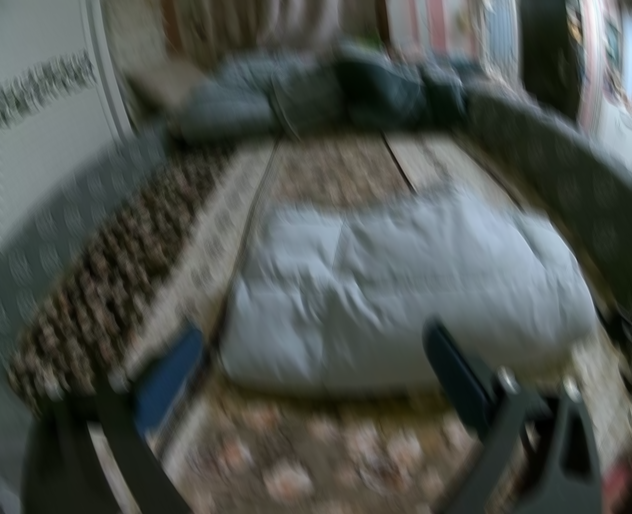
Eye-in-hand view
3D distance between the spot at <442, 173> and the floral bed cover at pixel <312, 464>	80 cm
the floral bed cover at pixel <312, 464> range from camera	22 cm
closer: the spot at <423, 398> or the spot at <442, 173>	the spot at <423, 398>
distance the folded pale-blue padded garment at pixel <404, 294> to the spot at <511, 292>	14 cm
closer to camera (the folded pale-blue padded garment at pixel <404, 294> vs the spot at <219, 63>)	the folded pale-blue padded garment at pixel <404, 294>
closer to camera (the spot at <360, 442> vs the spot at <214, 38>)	the spot at <360, 442>
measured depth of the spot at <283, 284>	32 cm
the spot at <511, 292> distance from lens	25 cm
